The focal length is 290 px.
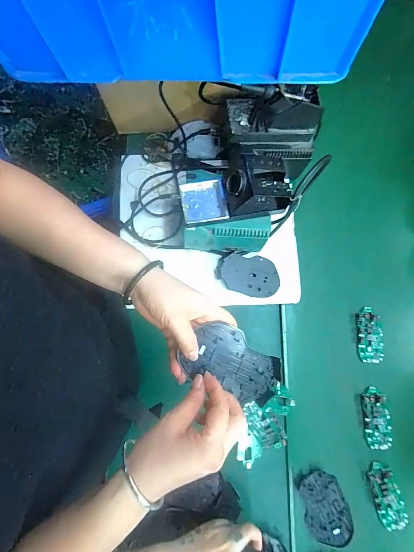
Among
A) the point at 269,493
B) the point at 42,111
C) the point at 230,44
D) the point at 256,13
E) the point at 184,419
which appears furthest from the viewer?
the point at 42,111

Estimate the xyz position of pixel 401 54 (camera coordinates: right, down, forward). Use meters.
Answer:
(0.428, -0.487, 0.636)

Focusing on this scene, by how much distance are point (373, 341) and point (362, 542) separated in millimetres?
321

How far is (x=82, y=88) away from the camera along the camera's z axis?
2.780 ft

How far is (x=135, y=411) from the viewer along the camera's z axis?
35.7 cm

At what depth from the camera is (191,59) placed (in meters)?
0.343

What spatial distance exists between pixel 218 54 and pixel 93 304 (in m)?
0.320

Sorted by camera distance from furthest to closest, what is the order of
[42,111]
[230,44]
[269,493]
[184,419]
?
[42,111] > [269,493] > [230,44] > [184,419]

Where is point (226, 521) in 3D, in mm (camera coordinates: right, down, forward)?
(28, 366, 431)

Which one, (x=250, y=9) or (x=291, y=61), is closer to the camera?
(x=250, y=9)

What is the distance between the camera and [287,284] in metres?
0.538

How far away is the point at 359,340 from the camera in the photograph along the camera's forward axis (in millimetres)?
526

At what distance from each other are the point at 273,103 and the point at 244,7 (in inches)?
6.36

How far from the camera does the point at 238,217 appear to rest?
46.1 centimetres

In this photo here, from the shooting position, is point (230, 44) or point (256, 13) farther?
point (230, 44)

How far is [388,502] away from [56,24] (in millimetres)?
806

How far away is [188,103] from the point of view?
52.9 centimetres

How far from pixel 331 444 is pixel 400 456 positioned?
0.115m

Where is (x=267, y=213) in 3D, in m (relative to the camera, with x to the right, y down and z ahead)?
(0.096, -0.099, 0.459)

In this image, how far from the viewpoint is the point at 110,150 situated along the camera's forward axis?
0.857m

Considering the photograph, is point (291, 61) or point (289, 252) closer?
point (291, 61)

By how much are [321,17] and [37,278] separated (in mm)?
374

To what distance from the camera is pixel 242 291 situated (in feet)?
1.709
